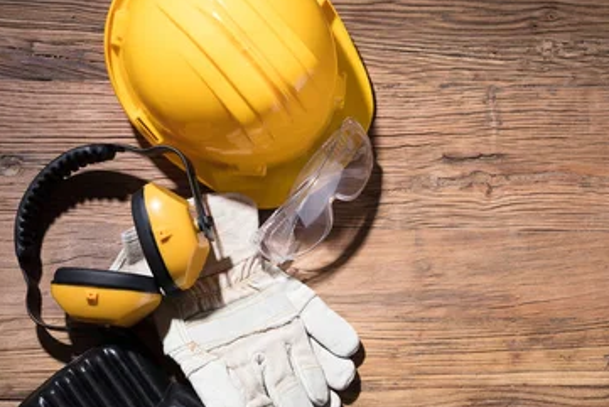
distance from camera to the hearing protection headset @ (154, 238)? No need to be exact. ~47 in
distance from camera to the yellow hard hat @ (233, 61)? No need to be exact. ~46 in
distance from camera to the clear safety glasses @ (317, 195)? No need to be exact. ~51 in
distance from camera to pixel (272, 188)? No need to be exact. ~51 in
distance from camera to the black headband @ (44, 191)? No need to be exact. ~50 in
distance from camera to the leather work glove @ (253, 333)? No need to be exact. ~50 in
